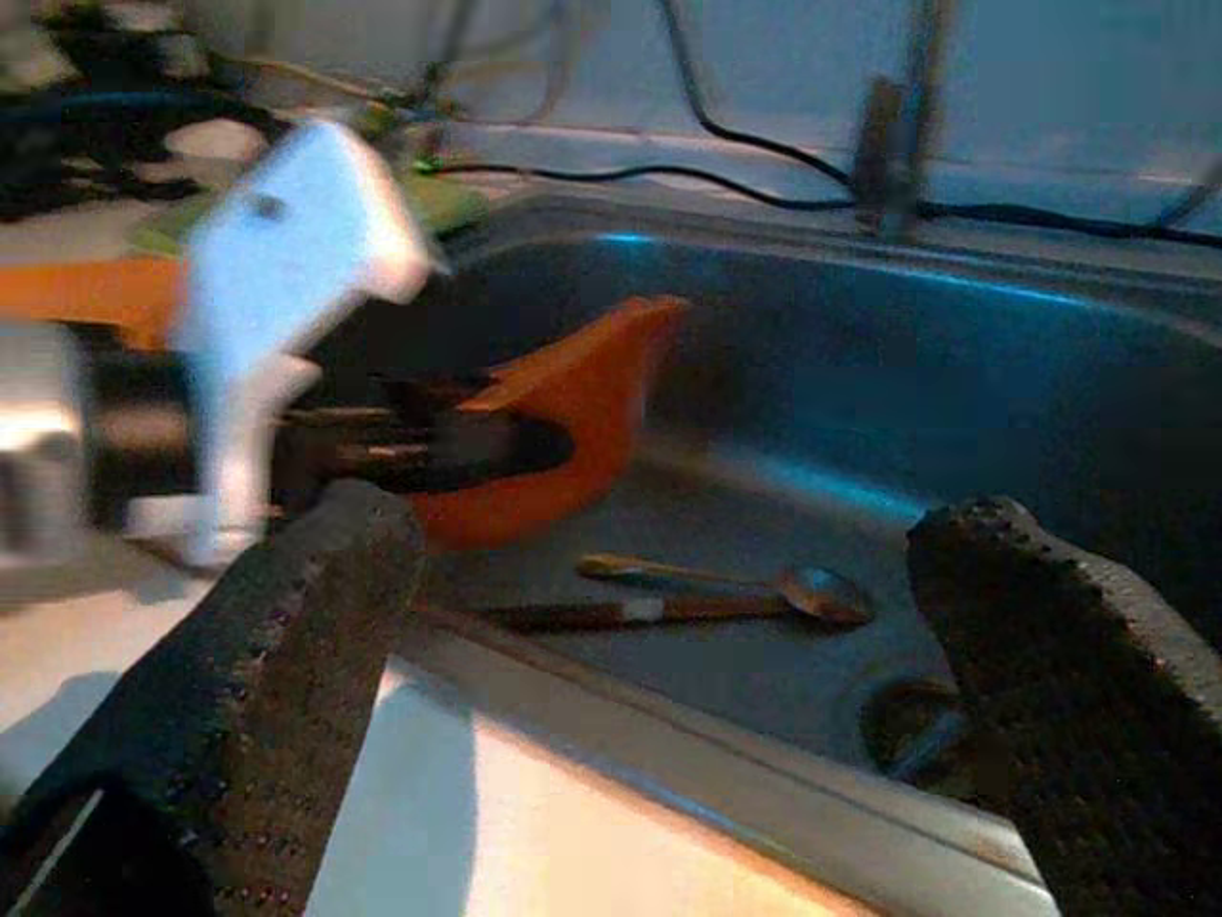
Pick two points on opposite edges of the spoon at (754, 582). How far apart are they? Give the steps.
True size ≈ 17.3 cm
Endpoints: (602, 554), (867, 603)
Size in pixels = sqrt((867 - 602)^2 + (603 - 554)^2) = 269 px
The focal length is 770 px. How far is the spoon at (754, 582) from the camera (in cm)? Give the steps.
Distance from the camera = focal length * true size / size in pixels = 770 * 17.3 / 269 = 49.5 cm
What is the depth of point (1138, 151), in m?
0.465
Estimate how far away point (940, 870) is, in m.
0.156
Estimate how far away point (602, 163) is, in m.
0.629
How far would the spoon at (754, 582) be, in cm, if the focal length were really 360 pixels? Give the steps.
Distance from the camera = focal length * true size / size in pixels = 360 * 17.3 / 269 = 23.2 cm
